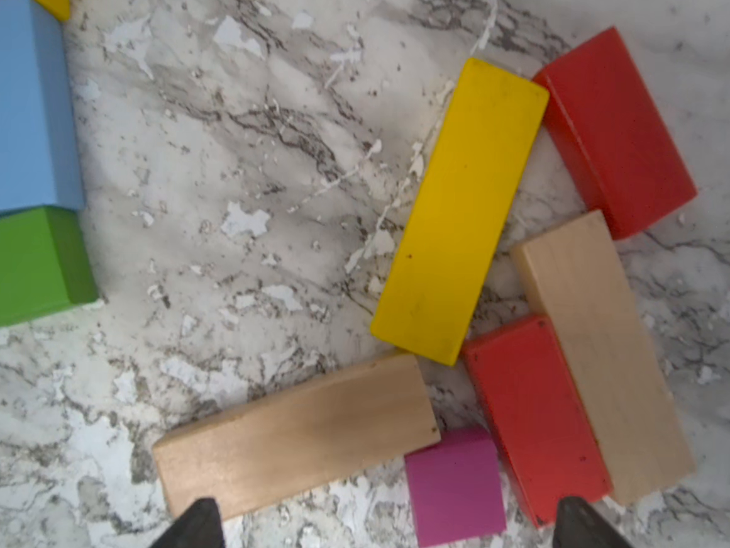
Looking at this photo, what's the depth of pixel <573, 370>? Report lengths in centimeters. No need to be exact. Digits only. 14
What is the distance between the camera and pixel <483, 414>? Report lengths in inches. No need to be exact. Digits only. 6
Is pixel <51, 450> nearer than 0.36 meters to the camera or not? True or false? True
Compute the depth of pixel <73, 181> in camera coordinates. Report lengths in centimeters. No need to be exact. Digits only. 14
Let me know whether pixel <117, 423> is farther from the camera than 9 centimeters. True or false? True
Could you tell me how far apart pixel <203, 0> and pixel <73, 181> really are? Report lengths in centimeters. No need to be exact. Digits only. 7
